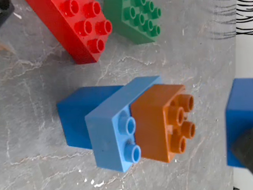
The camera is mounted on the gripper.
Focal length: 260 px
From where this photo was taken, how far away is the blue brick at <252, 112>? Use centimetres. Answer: Roughly 12.6 cm from the viewpoint.
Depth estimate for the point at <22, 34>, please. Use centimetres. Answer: It's roughly 15.2 cm from the lens.
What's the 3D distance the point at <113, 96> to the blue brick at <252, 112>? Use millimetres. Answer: About 70 mm apart.
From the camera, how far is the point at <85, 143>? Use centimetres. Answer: 17.6 cm or so.
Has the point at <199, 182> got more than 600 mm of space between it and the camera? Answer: nope
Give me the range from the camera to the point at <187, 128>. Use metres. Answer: It's about 0.156 m away.
